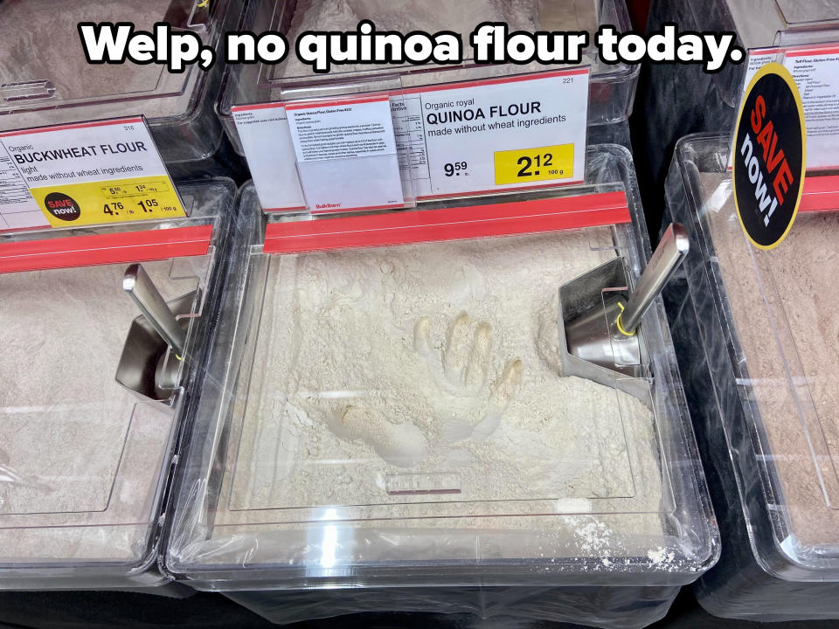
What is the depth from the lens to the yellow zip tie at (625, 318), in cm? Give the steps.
Edges: (623, 301), (627, 336)
Actual size across the view ≈ 4.3 cm
Apparent size = √((627 - 623)² + (336 - 301)²) = 35 px
Focal length ≈ 610 px
Depth = focal length · actual size / apparent size = 610 · 4.3 / 35 = 74.9 cm
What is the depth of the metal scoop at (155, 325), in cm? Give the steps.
Edges: (143, 266), (122, 386)
Actual size across the view ≈ 16.5 cm
Apparent size = √((143 - 122)² + (386 - 266)²) = 122 px
Depth = focal length · actual size / apparent size = 610 · 16.5 / 122 = 82.5 cm
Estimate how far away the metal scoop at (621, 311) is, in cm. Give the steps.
Edges: (670, 224), (608, 385)
Actual size across the view ≈ 21.3 cm
Apparent size = √((670 - 608)² + (385 - 224)²) = 173 px
Depth = focal length · actual size / apparent size = 610 · 21.3 / 173 = 75.1 cm
